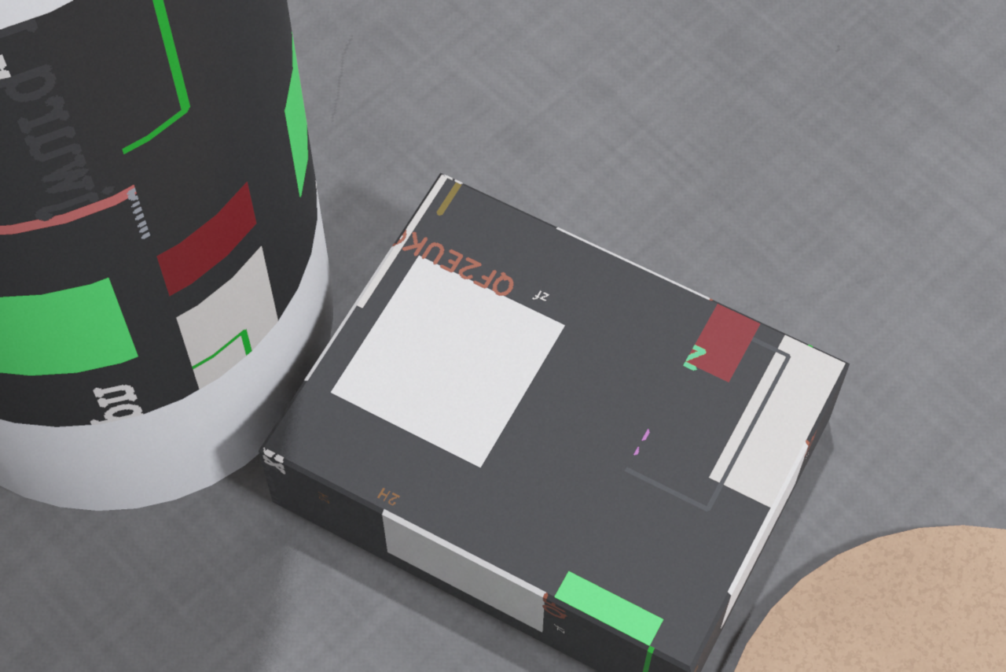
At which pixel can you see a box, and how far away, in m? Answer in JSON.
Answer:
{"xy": [553, 434], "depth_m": 0.357}

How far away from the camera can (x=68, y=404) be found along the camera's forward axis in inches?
13.21

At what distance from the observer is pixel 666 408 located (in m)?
0.360

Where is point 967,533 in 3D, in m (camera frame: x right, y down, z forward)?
(0.090, 0.038, 0.373)

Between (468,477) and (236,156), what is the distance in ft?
0.273

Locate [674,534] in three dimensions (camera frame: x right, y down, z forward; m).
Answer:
(0.031, 0.036, 0.348)

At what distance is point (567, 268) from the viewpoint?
37.4 centimetres

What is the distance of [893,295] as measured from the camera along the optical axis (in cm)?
40.1

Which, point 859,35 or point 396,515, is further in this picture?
point 859,35

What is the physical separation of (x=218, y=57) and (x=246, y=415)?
4.13 inches

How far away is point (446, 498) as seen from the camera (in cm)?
35.1

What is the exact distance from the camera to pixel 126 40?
10.13 inches

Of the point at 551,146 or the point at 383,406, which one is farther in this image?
the point at 551,146

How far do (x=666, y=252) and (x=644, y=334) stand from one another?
4.3 centimetres

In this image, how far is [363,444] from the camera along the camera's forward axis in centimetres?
35.6

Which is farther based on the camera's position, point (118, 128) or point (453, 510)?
point (453, 510)

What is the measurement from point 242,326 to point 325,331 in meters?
0.050

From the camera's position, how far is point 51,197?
277 mm
